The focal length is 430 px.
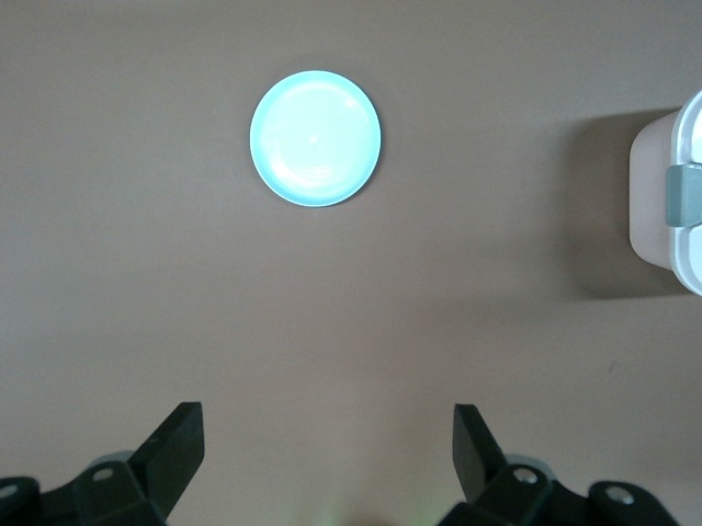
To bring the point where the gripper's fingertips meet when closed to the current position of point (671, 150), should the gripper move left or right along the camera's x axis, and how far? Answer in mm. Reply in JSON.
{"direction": "right", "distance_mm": 347}

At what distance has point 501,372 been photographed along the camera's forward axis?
2.110ft

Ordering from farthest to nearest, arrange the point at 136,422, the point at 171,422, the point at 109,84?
1. the point at 136,422
2. the point at 109,84
3. the point at 171,422

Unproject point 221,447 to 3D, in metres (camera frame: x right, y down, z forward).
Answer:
(-0.220, 0.297, 0.698)

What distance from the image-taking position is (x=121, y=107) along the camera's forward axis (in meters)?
0.625

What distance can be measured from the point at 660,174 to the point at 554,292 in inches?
8.00

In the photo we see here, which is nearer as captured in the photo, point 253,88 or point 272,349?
point 253,88

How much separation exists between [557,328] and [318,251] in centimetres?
37.2

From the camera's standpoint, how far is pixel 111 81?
24.41 inches

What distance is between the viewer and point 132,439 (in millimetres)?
708

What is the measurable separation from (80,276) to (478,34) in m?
0.696

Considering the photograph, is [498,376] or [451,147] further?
[498,376]

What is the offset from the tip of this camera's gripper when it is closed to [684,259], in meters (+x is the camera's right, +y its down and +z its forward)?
(0.366, -0.072, 0.289)

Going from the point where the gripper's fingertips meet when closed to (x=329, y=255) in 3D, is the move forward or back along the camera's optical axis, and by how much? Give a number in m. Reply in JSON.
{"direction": "forward", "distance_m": 0.471}

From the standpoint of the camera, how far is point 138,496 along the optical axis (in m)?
0.093

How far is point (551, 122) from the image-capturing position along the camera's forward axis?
58.4 centimetres

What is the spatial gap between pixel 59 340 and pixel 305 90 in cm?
56.1

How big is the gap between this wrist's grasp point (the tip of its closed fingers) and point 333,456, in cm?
57.5

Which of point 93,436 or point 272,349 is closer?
point 272,349

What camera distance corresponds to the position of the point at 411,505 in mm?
688

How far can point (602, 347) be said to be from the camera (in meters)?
0.626

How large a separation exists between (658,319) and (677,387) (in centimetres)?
11.0

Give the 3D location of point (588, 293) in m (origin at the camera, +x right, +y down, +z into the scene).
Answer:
(0.341, 0.037, 0.616)

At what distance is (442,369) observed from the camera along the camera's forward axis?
64.9 centimetres

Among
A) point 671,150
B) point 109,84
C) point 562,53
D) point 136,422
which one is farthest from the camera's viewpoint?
point 136,422

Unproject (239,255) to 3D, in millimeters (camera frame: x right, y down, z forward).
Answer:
(-174, -18, 645)

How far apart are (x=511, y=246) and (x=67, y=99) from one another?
69.2 centimetres
